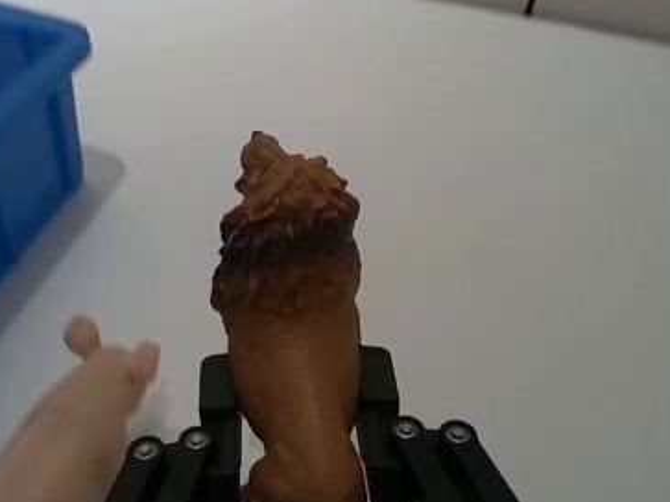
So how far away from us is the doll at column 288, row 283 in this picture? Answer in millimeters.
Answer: 154
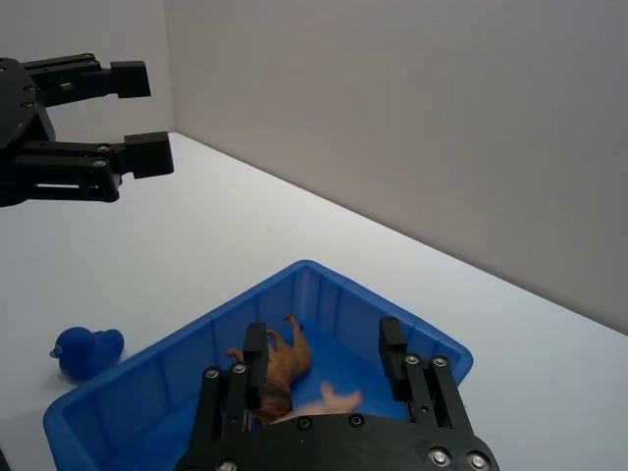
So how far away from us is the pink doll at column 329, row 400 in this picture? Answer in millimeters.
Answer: 320
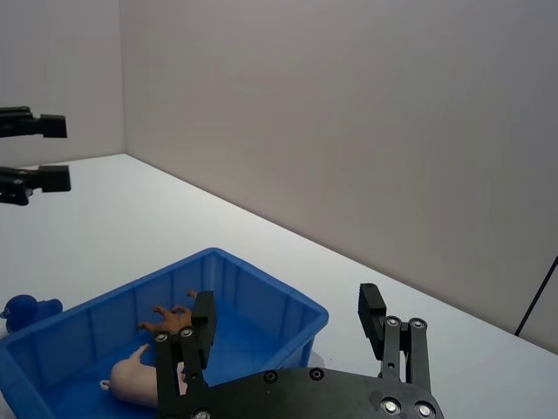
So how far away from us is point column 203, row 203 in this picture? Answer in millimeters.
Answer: 720
